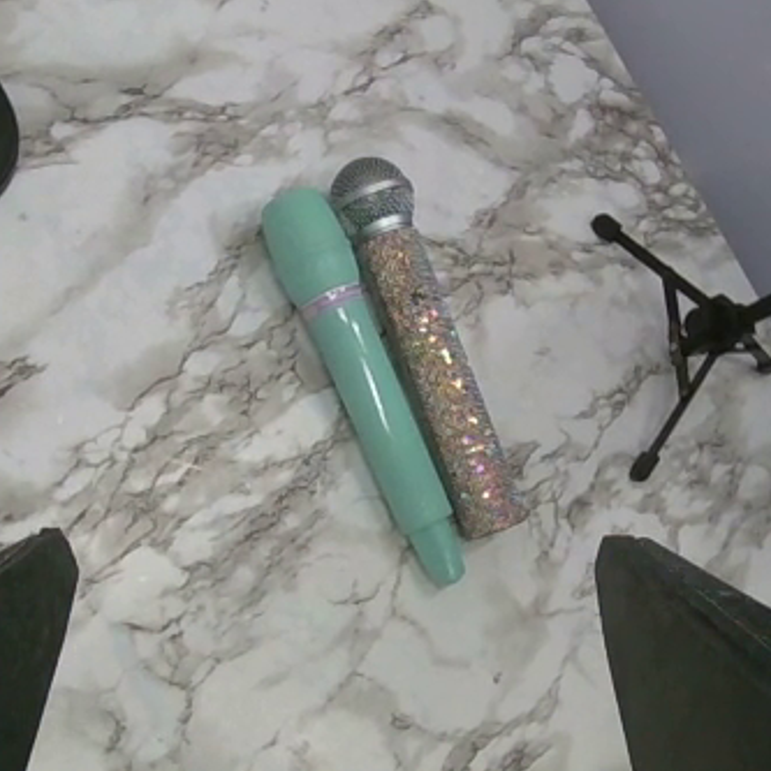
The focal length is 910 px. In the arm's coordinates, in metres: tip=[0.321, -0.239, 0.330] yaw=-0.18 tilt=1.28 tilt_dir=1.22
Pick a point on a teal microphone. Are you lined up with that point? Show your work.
Teal microphone: at (313, 260)
Spot straight below the gripper: (26, 706)
Gap right in the picture: about 0.112 m
Gap up in the picture: about 0.237 m
Picture right, in the arm's axes = (cos(yaw), sin(yaw)) = (cos(-0.18), sin(-0.18)) = (0.984, -0.179)
Picture up, in the arm's axes = (-sin(yaw), cos(yaw)) = (0.179, 0.984)
Move = gap right * picture right + gap up * picture up = 0.112 * (0.984, -0.179) + 0.237 * (0.179, 0.984) = (0.153, 0.213) m
Goal = tip + move = (0.321, -0.239) + (0.153, 0.213) = (0.474, -0.026) m
Distance to move = sqrt(0.153^2 + 0.213^2) = 0.262 m
Lined up (within 0.02 m)? 0.262 >= 0.02, so no
